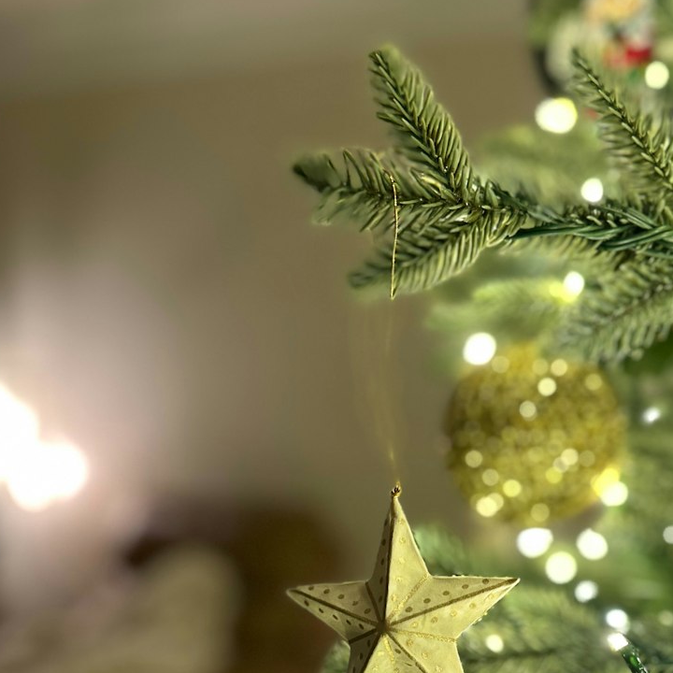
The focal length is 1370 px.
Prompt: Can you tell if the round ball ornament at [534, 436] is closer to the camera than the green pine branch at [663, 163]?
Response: no

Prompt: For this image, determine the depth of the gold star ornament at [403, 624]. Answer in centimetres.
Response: 41 cm

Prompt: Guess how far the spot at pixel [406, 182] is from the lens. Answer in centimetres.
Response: 37 cm

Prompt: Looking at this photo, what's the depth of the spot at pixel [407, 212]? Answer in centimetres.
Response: 37 cm

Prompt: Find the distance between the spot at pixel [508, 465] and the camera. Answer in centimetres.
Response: 58 cm

